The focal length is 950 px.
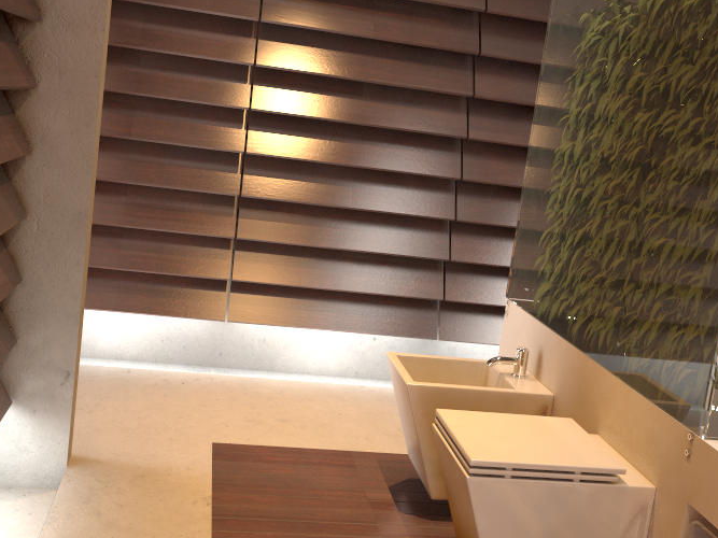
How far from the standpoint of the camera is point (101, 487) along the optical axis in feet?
9.49

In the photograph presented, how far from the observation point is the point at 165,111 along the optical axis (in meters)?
4.16

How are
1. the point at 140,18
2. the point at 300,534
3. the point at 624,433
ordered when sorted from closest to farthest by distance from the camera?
the point at 624,433 < the point at 300,534 < the point at 140,18

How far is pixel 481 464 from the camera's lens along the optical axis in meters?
2.14

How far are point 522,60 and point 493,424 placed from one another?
234 centimetres

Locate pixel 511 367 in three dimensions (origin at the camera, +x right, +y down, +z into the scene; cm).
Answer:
(51, 33, 316)

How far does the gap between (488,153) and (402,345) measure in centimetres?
102

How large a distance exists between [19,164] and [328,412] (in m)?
1.60

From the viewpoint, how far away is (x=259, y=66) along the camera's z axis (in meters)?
4.12

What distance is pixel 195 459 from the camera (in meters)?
3.19

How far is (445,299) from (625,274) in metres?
1.97

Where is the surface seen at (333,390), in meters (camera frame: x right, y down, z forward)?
(-0.11, 0.52, 4.15)

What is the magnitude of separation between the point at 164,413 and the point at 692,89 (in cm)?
226

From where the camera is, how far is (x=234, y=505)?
2874 mm

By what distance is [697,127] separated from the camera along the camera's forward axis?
2.19 meters

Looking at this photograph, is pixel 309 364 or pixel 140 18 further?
pixel 309 364

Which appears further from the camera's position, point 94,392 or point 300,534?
point 94,392

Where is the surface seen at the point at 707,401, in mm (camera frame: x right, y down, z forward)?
(754, 287, 2034)

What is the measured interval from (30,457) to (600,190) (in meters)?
1.90

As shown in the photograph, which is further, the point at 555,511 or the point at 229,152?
the point at 229,152

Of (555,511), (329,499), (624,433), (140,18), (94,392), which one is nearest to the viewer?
(555,511)

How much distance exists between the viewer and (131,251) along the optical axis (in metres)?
4.22

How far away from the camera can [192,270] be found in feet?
13.9
